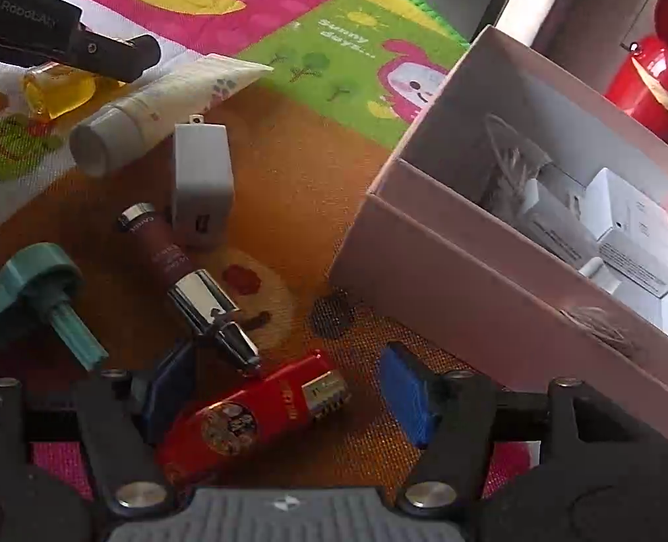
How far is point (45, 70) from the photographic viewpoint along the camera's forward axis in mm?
196

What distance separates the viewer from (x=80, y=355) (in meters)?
0.140

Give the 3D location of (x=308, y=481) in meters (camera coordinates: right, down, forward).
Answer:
(-0.007, 0.072, 0.156)

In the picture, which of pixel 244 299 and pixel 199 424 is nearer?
pixel 199 424

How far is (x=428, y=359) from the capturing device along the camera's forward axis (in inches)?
7.87

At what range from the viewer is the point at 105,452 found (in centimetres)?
6.4

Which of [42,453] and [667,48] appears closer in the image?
[42,453]

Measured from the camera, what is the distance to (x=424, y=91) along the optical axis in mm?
332

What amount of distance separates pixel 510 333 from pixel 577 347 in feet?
0.091

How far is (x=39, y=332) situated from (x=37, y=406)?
90mm

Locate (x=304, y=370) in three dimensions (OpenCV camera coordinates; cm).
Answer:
(-0.9, 3.2, 15.7)

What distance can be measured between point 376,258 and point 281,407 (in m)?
0.068

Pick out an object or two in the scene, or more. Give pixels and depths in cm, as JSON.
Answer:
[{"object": "pink box", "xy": [512, 291], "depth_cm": 16.6}, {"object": "red stapler", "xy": [254, 416], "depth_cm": 14.5}, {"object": "mat", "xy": [327, 54], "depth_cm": 32.4}]

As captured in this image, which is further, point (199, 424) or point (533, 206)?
point (533, 206)

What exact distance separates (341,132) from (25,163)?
17.2 cm

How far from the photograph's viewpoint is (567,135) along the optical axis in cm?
30.5

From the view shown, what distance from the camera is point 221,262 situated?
0.643 feet

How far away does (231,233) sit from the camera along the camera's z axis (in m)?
0.206
